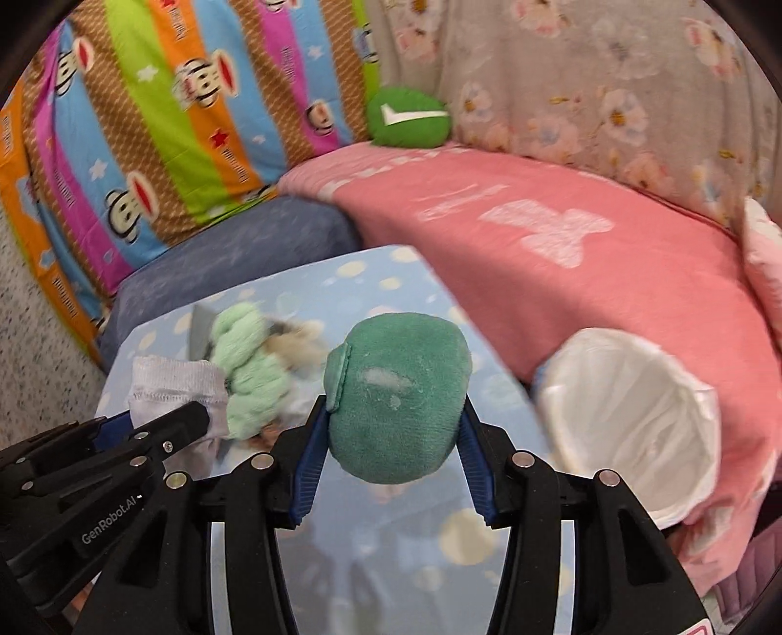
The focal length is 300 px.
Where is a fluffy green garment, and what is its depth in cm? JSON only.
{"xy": [397, 378], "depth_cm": 10.2}
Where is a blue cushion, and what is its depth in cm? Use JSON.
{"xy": [286, 232], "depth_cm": 74.9}
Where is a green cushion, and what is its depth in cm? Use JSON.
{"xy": [416, 133], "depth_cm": 104.9}
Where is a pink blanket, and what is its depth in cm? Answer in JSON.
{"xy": [544, 252], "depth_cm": 43.5}
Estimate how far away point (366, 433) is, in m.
0.10
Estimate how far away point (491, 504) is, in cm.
6.5
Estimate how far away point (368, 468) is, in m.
0.10
